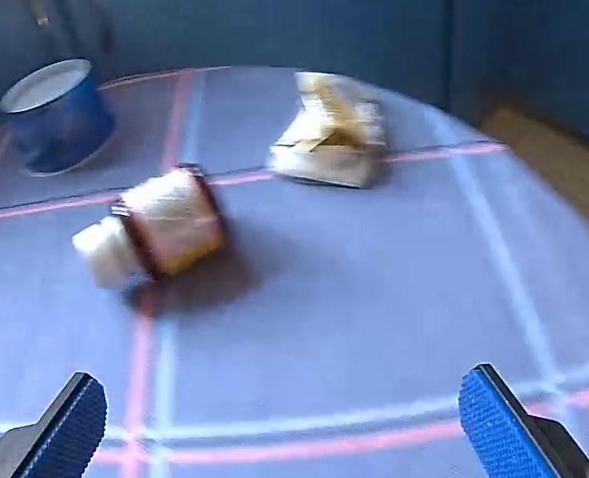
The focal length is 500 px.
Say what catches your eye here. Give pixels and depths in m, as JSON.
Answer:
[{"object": "table", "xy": [364, 336], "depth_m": 0.207}]

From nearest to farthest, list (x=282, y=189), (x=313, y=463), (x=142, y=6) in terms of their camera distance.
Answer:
(x=313, y=463), (x=282, y=189), (x=142, y=6)

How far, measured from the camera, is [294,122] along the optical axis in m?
0.291

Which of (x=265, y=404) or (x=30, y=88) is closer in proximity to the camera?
(x=265, y=404)

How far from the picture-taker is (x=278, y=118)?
325mm

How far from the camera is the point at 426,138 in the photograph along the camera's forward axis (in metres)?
0.293

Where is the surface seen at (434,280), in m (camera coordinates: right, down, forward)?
(0.064, 0.019, 0.222)

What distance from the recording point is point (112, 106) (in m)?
0.370

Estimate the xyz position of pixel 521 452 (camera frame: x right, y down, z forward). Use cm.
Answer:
(4.3, 4.0, 7.9)

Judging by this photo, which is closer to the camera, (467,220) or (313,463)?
(313,463)

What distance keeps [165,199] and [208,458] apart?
0.114 m

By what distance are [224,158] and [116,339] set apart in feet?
0.443

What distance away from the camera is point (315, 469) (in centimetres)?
16.9

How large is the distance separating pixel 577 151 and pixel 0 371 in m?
1.370

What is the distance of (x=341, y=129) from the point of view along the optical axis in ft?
0.863

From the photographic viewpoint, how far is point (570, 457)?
0.239 feet

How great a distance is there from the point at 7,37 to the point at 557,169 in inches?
47.95

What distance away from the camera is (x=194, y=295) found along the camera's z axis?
0.764ft
